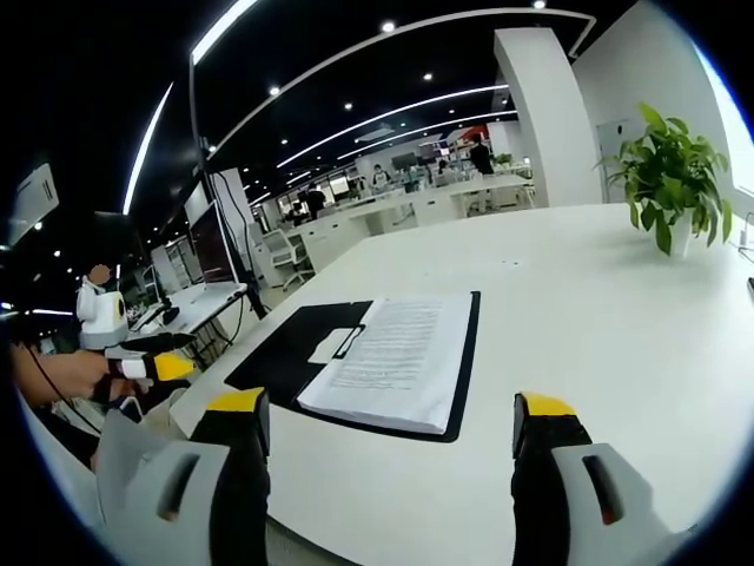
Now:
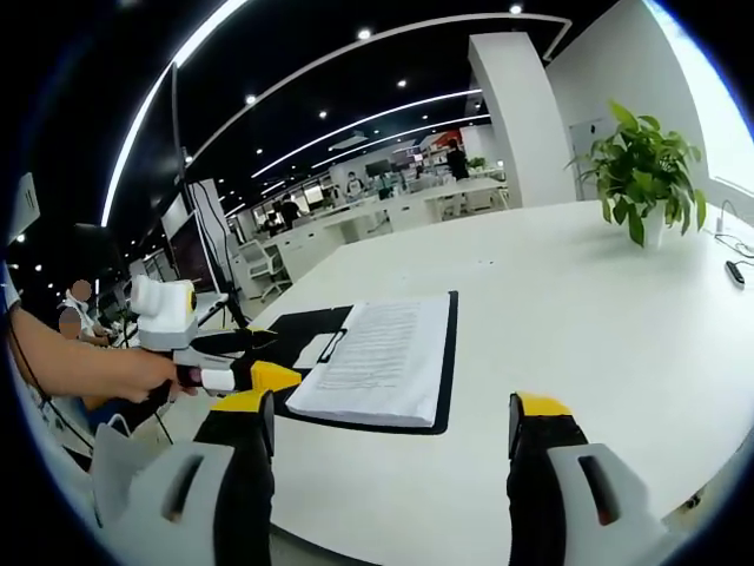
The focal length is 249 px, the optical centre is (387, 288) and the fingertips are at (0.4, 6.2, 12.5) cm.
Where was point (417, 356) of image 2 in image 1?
[434, 358]
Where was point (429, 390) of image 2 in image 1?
[443, 396]
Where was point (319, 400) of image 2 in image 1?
[332, 398]
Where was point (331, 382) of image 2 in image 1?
[345, 380]
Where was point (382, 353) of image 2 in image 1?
[399, 352]
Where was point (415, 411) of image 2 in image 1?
[427, 417]
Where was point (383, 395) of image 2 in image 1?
[397, 397]
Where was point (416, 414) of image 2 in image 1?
[428, 420]
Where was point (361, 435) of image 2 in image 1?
[372, 437]
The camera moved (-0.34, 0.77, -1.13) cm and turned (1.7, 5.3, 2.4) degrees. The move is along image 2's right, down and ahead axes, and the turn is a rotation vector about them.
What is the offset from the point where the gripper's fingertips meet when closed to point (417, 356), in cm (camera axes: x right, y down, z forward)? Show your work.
Match in image 1: (434, 358)
Lens distortion: small
Without the rotation = (434, 358) rotated by (-1.7, -5.3, -2.4) degrees = (414, 363)
Shift in y = 363 - 356 = 7 px, too small to triangulate
Estimated depth ≈ 34.2 cm
Right of the camera ≈ 4.3 cm
Down from the camera ≈ 9.6 cm
From the fingertips = (right, down, depth) - fingertips = (4.3, 9.6, 34.2) - (0.4, 6.2, 12.5) = (3.9, 3.4, 21.7) cm
Would the fingertips close on that exact spot? no
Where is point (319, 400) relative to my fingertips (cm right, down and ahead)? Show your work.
Match in image 1: (332, 398)
Lens distortion: too large to triangulate
Estimated depth ≈ 31.7 cm
Right of the camera ≈ -9.5 cm
Down from the camera ≈ 15.7 cm
From the fingertips = (right, down, depth) - fingertips = (-9.5, 15.7, 31.7) - (0.4, 6.2, 12.5) = (-9.9, 9.5, 19.2) cm
Would the fingertips close on that exact spot? no
